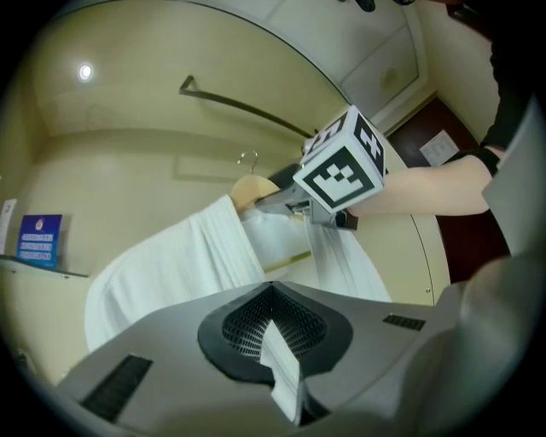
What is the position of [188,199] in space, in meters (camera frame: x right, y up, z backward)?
(-0.296, 0.063, -0.411)

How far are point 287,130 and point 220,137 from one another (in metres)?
0.406

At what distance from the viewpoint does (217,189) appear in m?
0.495

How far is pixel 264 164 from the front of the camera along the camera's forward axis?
728 mm

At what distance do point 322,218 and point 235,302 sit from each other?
5.42 inches

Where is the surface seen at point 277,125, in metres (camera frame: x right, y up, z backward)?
(0.036, 0.535, -0.666)

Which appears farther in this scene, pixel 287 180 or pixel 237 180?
pixel 237 180

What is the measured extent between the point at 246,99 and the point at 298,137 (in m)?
0.426

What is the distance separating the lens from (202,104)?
1.416 ft

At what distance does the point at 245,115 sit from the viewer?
557mm

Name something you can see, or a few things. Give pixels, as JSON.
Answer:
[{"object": "robe", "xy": [179, 255]}]

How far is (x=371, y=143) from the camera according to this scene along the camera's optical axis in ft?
0.299

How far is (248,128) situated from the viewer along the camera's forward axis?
633 mm

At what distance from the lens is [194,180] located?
17.90 inches

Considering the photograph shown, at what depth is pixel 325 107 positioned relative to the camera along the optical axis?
588 mm

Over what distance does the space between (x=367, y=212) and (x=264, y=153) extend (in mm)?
760

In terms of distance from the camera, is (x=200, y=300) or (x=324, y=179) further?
(x=324, y=179)

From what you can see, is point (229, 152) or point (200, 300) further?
point (229, 152)
